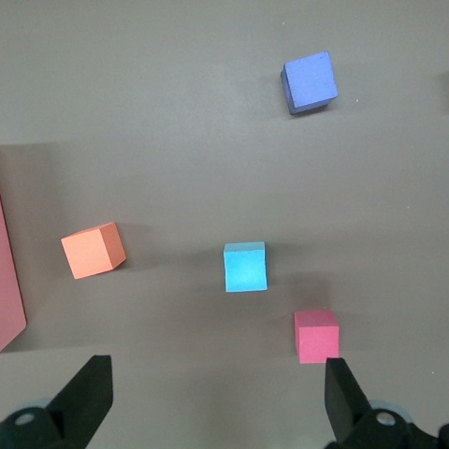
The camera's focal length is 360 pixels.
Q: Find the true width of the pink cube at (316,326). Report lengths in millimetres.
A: Probably around 63 millimetres.
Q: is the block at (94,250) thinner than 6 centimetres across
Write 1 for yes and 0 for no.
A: 0
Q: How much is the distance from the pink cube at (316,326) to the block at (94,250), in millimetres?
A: Roughly 338 millimetres in a straight line.
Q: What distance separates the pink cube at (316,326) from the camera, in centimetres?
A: That's 52.6 centimetres.
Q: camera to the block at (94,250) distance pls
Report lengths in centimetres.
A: 51.5 centimetres from the camera.
